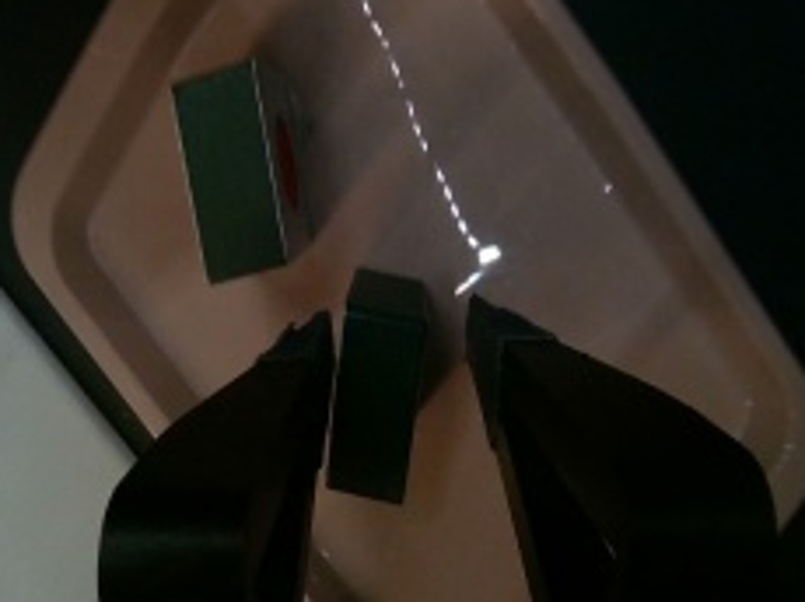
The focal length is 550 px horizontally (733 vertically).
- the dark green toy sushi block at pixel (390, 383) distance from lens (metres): 0.130
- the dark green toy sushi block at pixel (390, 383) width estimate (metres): 0.020
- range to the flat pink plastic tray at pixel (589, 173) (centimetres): 16.2
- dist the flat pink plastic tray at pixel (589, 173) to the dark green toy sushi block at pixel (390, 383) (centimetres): 8.0
